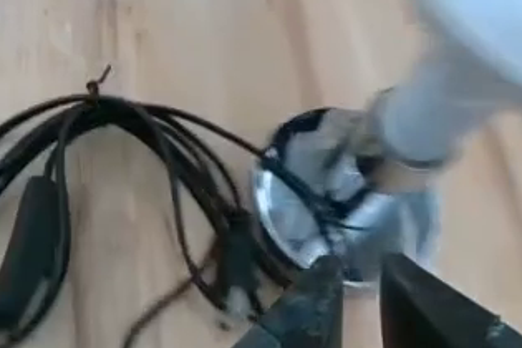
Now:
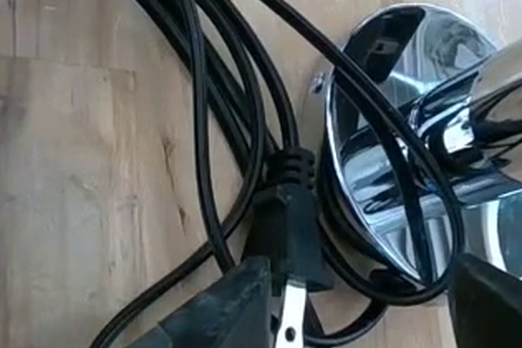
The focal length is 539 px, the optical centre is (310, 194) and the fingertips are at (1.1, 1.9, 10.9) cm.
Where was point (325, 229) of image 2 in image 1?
[268, 255]
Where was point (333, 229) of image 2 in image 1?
[270, 257]
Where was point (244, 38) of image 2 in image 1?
[206, 153]
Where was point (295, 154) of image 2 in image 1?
[244, 213]
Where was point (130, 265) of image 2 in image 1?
[149, 290]
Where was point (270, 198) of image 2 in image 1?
[230, 241]
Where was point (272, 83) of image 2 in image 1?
[222, 176]
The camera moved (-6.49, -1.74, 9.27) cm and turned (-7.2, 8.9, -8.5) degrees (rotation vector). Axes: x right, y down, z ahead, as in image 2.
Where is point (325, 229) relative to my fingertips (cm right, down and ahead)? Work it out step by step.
Same point in image 1: (268, 255)
Lens distortion: small
Without the rotation = (268, 255) rotated by (7.2, -8.9, 8.5) degrees = (179, 174)
Parallax in x = 179 - 325 = -146 px
Pixels from centre = 179 - 310 = -131 px
Depth = (focal length × move right - pixels from centre × move ahead) / parallax = (539 × (-6.49) - (-131) × 9.27) / (-146) = (-3498.11 - (-1214.37)) / (-146) = -2283.74 / (-146) = 15.6 cm
Right of the camera = (x - centre x) × depth / focal length = (325 - 310) × 15.6 / 539 = 0.4 cm
Down from the camera = (y - centre y) × depth / focal length = (229 - 194) × 15.6 / 539 = 1.0 cm
From the fingertips = (right, down, depth) - fingertips = (0.4, 1.0, 15.6) - (1.1, 1.9, 10.9) = (-0.7, -0.9, 4.7) cm
Between the fingers? no
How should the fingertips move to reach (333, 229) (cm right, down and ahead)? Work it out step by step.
Same point in image 1: (270, 257)
Lens distortion: small
Without the rotation = (270, 257) rotated by (7.2, -8.9, 8.5) degrees = (181, 177)
Parallax in x = 181 - 333 = -152 px
Pixels from centre = 181 - 310 = -129 px
Depth = (focal length × move right - pixels from centre × move ahead) / parallax = (539 × (-6.49) - (-129) × 9.27) / (-152) = (-3498.11 - (-1195.83)) / (-152) = -2302.28 / (-152) = 15.1 cm
Right of the camera = (x - centre x) × depth / focal length = (333 - 310) × 15.1 / 539 = 0.6 cm
Down from the camera = (y - centre y) × depth / focal length = (229 - 194) × 15.1 / 539 = 1.0 cm
From the fingertips = (right, down, depth) - fingertips = (0.6, 1.0, 15.1) - (1.1, 1.9, 10.9) = (-0.5, -0.9, 4.2) cm
Between the fingers? no
